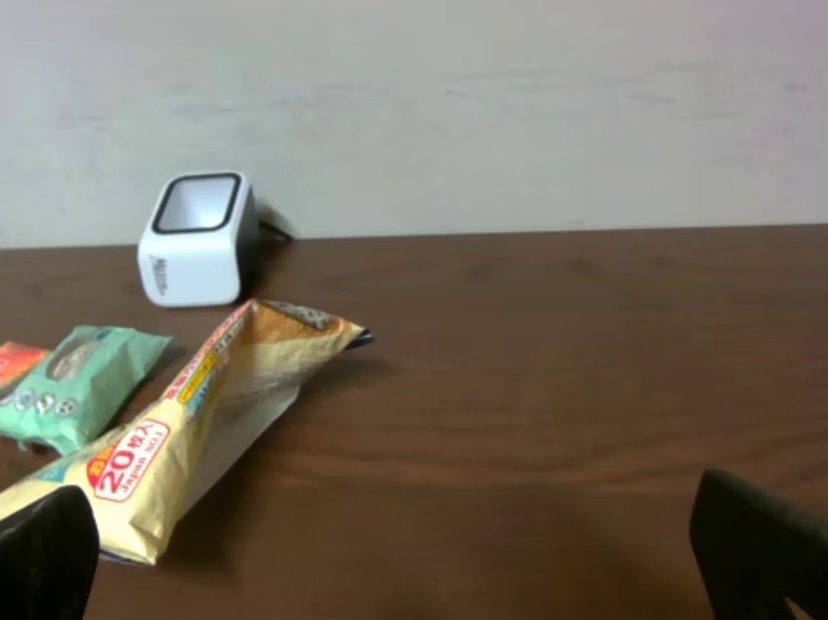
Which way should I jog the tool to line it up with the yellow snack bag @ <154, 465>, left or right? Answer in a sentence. Relative to the end effector, the yellow snack bag @ <154, 465> falls on the left.
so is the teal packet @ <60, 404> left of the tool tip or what Yes
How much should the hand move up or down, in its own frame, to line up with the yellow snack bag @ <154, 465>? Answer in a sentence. The up/down offset of the yellow snack bag @ <154, 465> from the tool axis, in the end effector's frame, is 0.088 m down.
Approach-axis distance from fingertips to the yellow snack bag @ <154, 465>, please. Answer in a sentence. Along the tool axis, the yellow snack bag @ <154, 465> sits beyond the tool tip by 0.128 m.
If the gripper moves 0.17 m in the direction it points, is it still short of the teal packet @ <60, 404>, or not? Yes
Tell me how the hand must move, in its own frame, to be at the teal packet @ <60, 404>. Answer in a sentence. Using the gripper's own axes, the move from the fingertips to the teal packet @ <60, 404> is 0.200 m left, 0.124 m down and 0.232 m forward.
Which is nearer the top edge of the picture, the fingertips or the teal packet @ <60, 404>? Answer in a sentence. The teal packet @ <60, 404> is closer to the top edge than the fingertips.
